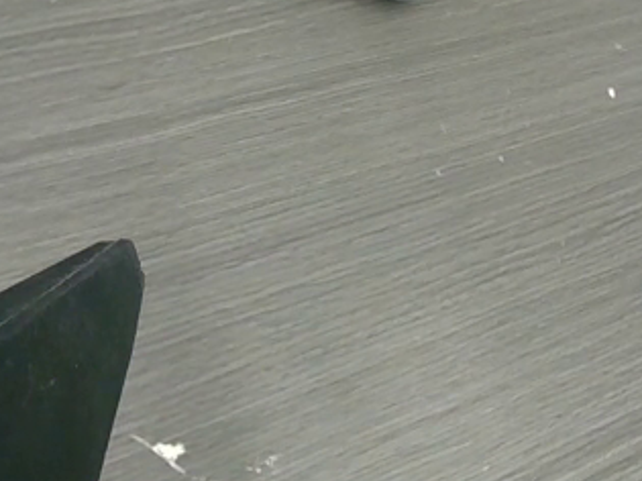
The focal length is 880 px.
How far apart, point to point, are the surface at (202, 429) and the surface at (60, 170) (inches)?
5 in

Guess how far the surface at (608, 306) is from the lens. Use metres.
0.41 m

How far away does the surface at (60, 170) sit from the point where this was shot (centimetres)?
36 cm

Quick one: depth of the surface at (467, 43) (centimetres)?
43 cm

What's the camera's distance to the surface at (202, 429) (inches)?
14 in

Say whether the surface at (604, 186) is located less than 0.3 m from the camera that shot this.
no

